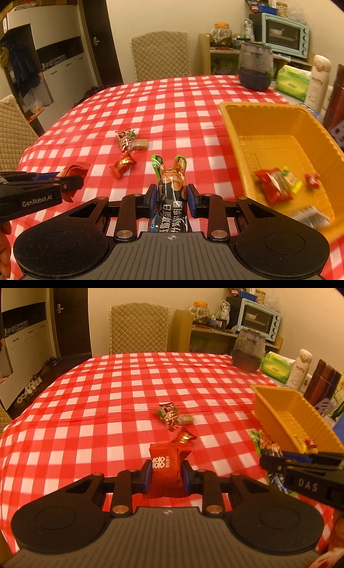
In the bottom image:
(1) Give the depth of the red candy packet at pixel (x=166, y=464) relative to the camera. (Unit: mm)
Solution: 139 mm
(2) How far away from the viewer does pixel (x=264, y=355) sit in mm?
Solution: 572 mm
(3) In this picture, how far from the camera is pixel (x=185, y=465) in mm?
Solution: 126 mm
